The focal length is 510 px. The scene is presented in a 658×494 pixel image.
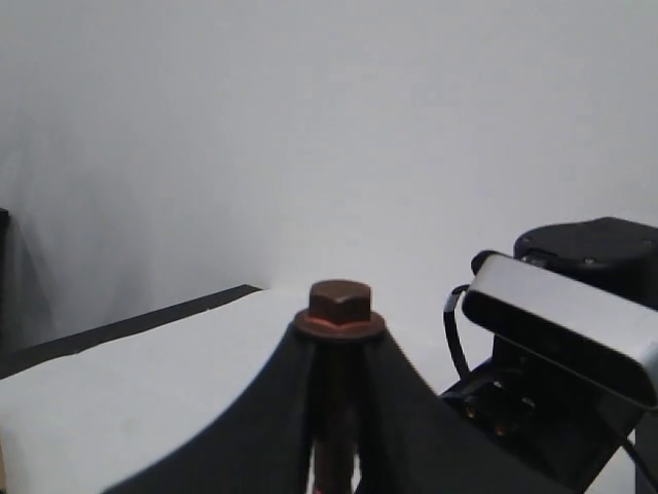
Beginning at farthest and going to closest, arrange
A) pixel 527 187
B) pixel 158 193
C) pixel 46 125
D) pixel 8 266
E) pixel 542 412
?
pixel 8 266
pixel 46 125
pixel 158 193
pixel 527 187
pixel 542 412

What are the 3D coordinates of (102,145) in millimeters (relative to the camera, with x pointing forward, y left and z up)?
(1117, 497, 174)

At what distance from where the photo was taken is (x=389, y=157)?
0.81 m

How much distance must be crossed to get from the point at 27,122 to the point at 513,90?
110.9cm

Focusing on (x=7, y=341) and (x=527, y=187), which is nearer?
(x=527, y=187)

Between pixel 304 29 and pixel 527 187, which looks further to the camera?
pixel 304 29

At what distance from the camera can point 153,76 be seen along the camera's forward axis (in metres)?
1.02

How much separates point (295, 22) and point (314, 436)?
2.741 ft

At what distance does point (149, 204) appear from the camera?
107.6 centimetres

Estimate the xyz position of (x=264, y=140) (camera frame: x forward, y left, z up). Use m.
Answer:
(0.920, 0.118, 0.154)

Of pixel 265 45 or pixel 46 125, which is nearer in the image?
pixel 265 45

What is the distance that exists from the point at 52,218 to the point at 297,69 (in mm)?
754

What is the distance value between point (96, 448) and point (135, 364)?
0.16 meters

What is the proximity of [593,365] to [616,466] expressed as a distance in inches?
17.72

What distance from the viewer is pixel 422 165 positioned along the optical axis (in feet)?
2.59

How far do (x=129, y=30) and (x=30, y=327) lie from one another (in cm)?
82.6

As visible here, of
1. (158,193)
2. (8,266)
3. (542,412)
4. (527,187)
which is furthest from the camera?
(8,266)

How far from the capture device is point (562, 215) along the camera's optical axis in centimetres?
70.1

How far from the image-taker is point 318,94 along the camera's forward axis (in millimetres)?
856

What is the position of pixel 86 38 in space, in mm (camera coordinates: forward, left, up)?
(1090, 517, 397)

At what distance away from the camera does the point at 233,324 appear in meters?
0.77

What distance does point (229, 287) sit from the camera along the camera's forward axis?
1003 mm

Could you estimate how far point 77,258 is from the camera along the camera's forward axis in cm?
120.8
